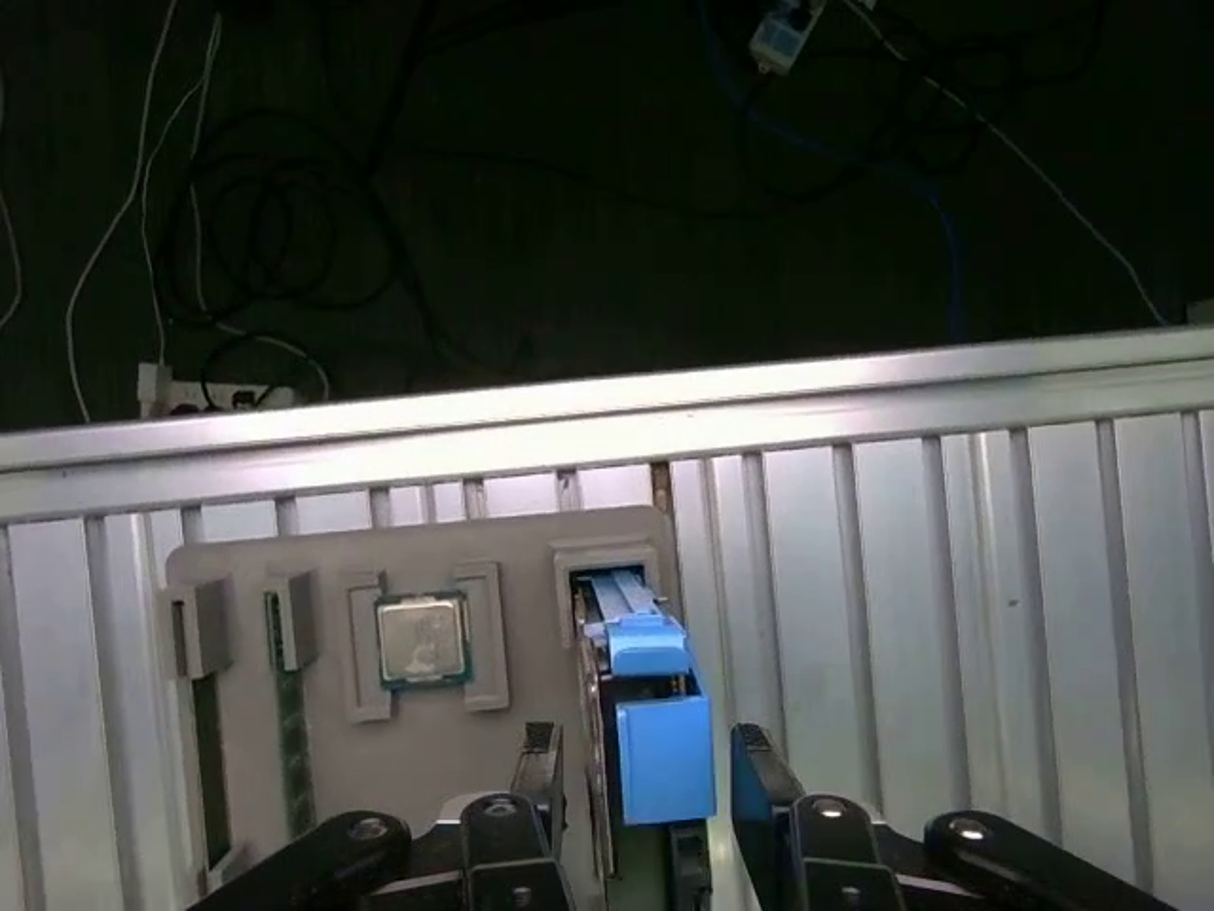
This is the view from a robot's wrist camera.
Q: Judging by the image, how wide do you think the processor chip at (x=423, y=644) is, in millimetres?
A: 34
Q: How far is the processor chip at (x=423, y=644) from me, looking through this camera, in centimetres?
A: 29.6
